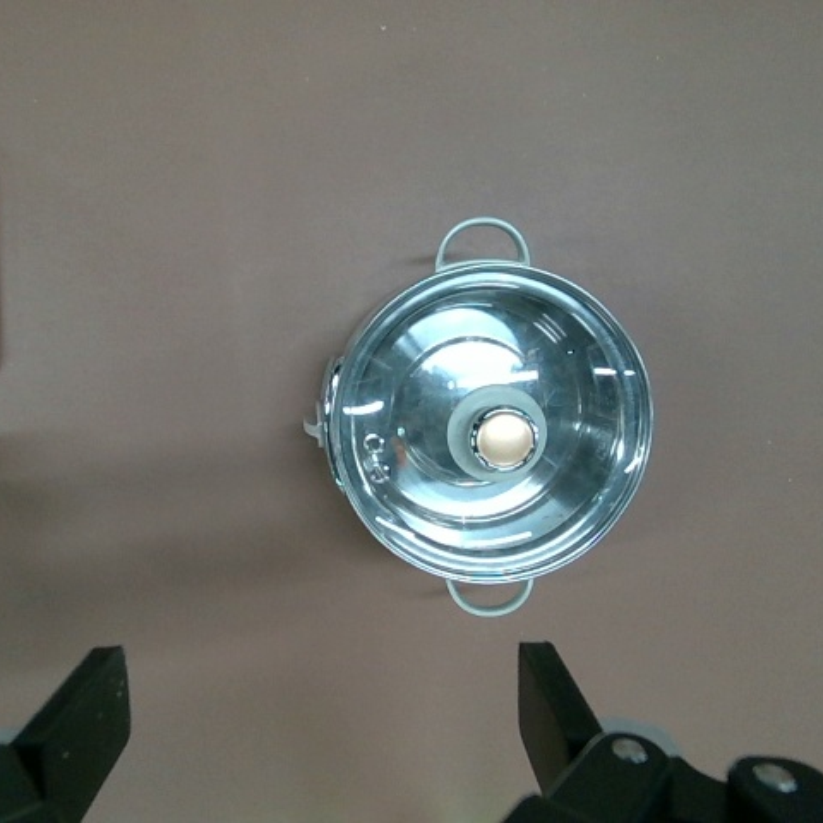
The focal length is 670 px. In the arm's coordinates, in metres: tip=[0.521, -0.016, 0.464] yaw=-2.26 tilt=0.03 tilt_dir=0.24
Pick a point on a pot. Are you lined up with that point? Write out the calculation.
Pot: at (484, 427)
Where the gripper would land: (361, 447)
Offset right in the image ≈ 0.085 m
Offset up in the image ≈ 0.021 m
Image right, in the arm's axes = (cos(yaw), sin(yaw)) = (cos(-2.26), sin(-2.26)) = (-0.636, -0.772)
Image up, in the arm's axes = (-sin(yaw), cos(yaw)) = (0.772, -0.636)
Move = offset right × image right + offset up × image up = 0.085 × (-0.636, -0.772) + 0.021 × (0.772, -0.636) = (-0.038, -0.079) m
Target = tip + move = (0.521, -0.016) + (-0.038, -0.079) = (0.483, -0.095) m
Distance to move = √((-0.038)² + (-0.079)²) = 0.088 m
Lined up (within 0.02 m)? 0.088 ≥ 0.02, so no
